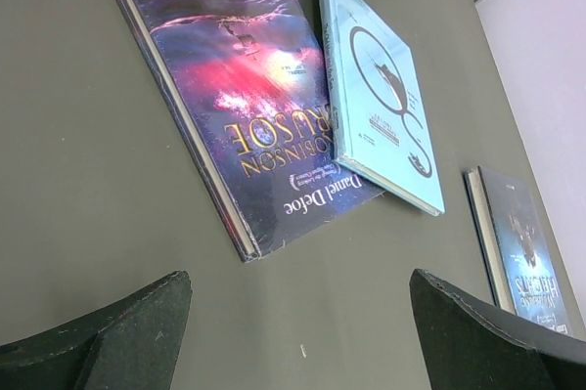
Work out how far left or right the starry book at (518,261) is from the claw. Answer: 258 mm to the right.
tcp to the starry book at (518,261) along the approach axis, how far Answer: 179 mm.
